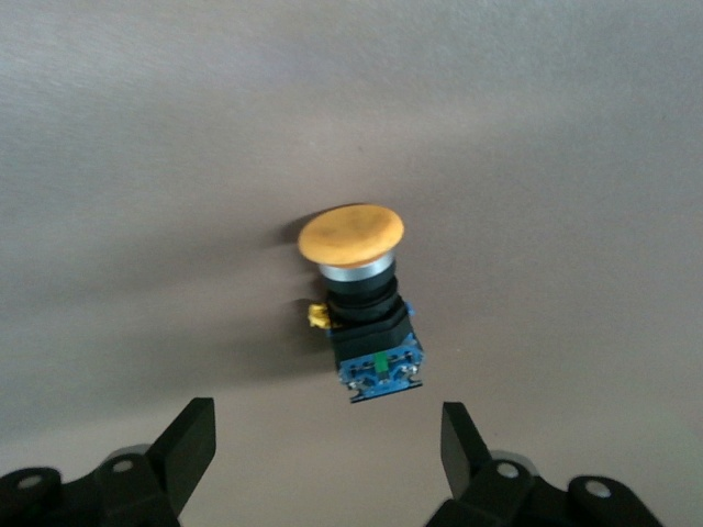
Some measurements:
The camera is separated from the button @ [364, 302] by 16.2 centimeters.
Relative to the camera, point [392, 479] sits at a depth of 24.8 centimeters.
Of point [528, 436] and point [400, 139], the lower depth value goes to point [400, 139].
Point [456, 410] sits 14.6 centimeters from the camera.
